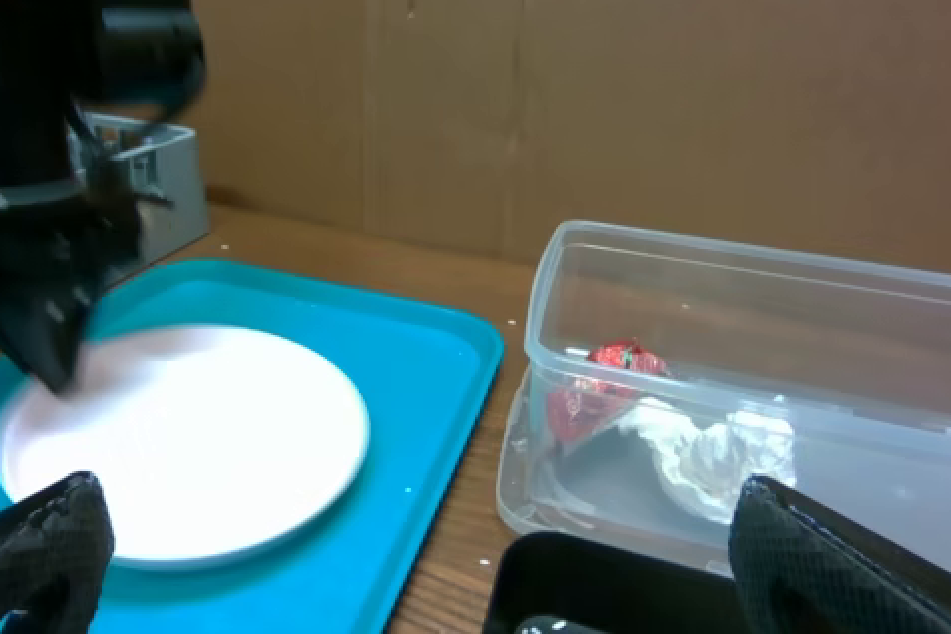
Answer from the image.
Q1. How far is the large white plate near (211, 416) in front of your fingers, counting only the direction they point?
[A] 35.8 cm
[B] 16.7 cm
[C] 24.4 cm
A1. C

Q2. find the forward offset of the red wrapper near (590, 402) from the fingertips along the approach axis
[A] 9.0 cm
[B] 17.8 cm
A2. B

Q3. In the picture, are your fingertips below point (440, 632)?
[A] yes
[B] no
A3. B

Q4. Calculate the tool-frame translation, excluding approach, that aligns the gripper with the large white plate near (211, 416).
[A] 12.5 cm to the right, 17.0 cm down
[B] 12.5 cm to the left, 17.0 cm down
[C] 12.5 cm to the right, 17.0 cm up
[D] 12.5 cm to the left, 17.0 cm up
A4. B

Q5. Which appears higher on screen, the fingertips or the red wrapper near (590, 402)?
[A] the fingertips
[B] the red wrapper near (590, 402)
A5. B

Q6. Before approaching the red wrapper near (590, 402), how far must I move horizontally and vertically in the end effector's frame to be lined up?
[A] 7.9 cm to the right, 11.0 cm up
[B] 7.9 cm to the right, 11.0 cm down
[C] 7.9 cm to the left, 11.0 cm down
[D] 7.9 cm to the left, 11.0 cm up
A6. B

